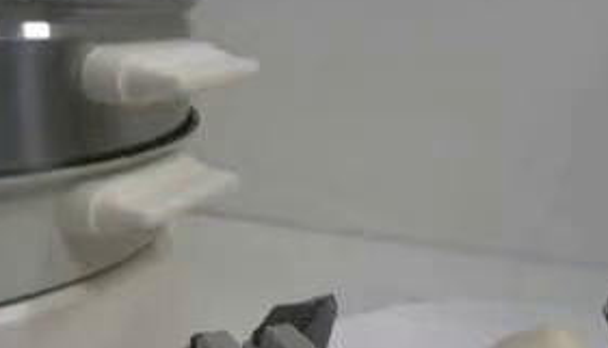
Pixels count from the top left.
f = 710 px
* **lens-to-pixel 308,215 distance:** 0.693 meters.
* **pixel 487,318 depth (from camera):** 0.495 meters.
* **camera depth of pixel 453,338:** 0.469 meters.
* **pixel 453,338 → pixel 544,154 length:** 0.224 meters.
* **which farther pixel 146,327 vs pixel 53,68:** Pixel 146,327.
